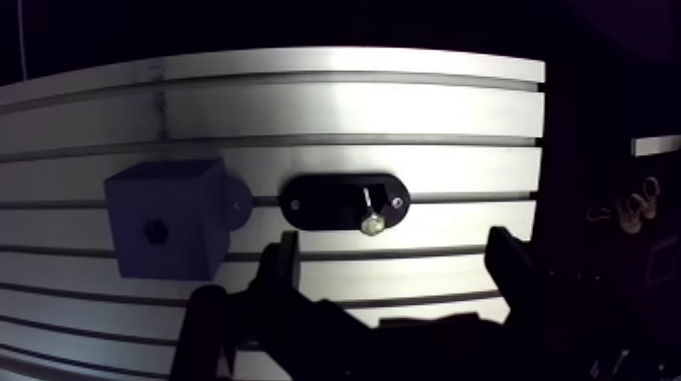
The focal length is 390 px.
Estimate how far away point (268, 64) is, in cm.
28.8
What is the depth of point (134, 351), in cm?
35.7
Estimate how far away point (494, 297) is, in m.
0.35
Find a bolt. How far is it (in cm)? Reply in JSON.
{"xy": [370, 222], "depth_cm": 26.8}
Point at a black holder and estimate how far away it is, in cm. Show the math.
Location: (324, 198)
Edge pixels: (280, 203), (409, 200)
Apparent span = √((409 − 280)² + (203 − 200)²) = 129 px
Real span ≈ 10.3 cm
Distance from the camera = focal length × real span / apparent span = 390 × 10.3 / 129 = 31.1 cm
